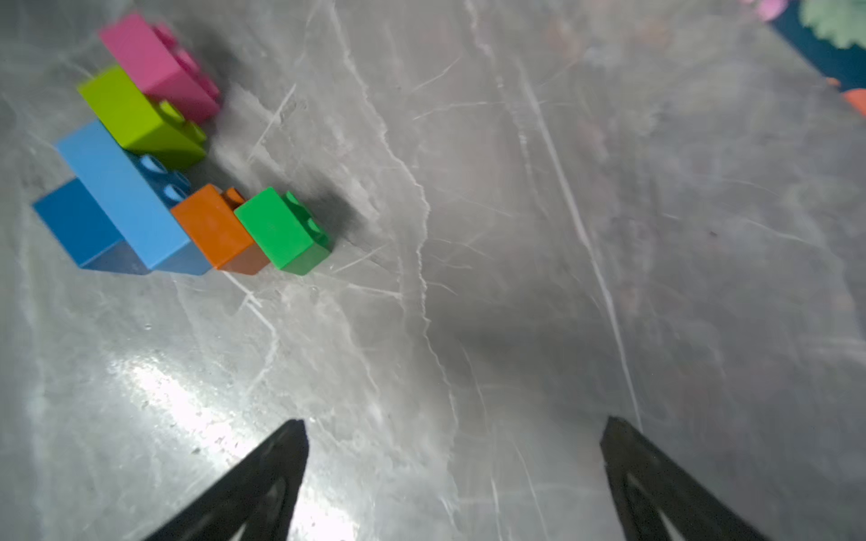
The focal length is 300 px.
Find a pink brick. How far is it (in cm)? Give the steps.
Position in the image: (154, 61)
Endpoints: (139, 90), (184, 50)
Span in pixels = sqrt((184 - 139)^2 + (90 - 50)^2) = 60 px
Actual span: about 2.7 cm
Depth = focal length * actual span / span in pixels = 300 * 2.7 / 60 = 13.5 cm
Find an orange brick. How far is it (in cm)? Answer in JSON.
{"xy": [213, 228], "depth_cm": 13.2}
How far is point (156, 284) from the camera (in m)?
0.153
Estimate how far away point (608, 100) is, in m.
0.208
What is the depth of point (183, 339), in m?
0.152
